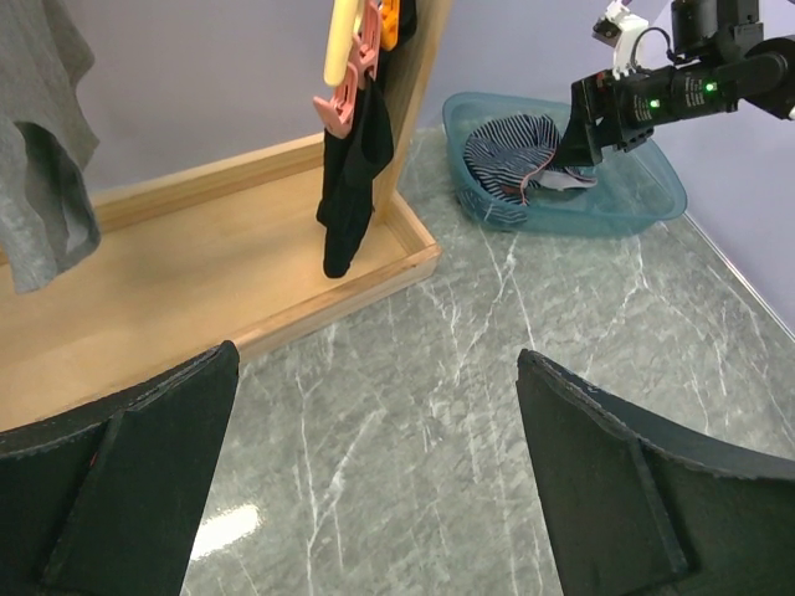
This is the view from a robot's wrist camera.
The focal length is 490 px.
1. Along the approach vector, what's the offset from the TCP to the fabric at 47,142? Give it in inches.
7.0
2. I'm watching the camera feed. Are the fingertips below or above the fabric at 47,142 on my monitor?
below
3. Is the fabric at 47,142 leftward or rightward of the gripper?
left
